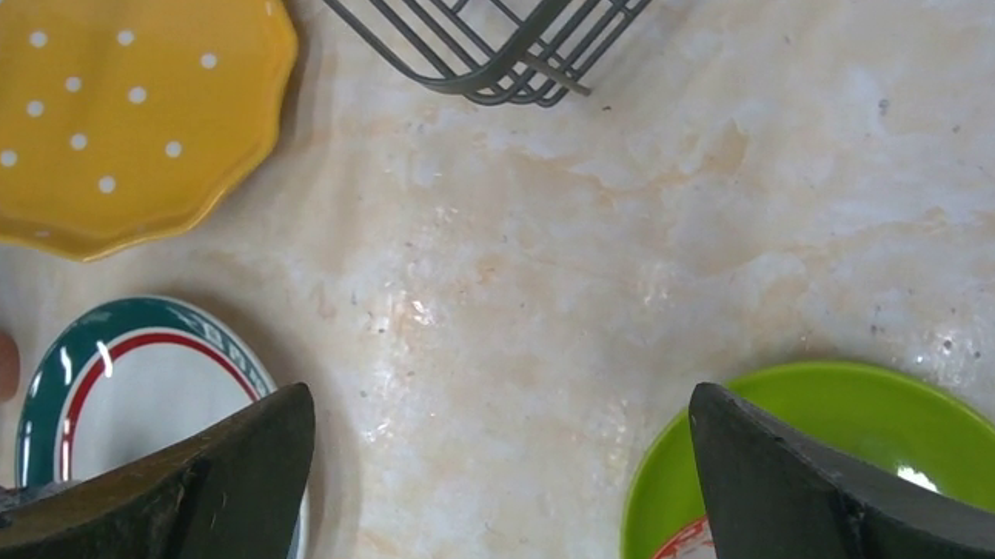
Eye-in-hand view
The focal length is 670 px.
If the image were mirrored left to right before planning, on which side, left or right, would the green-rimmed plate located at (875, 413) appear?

Left

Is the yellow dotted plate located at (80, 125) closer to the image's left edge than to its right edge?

Yes

